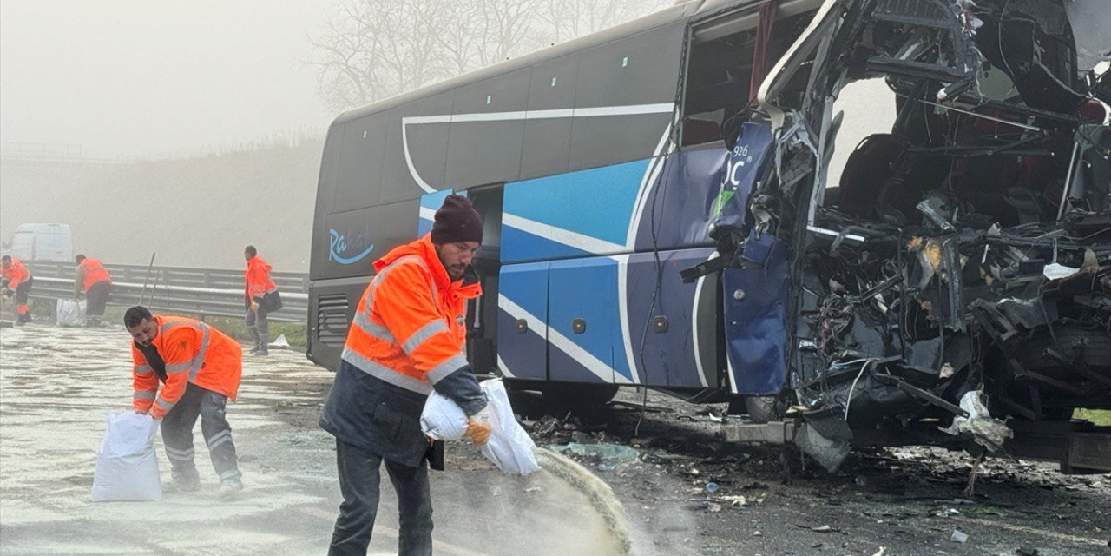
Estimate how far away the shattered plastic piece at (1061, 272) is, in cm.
664.1
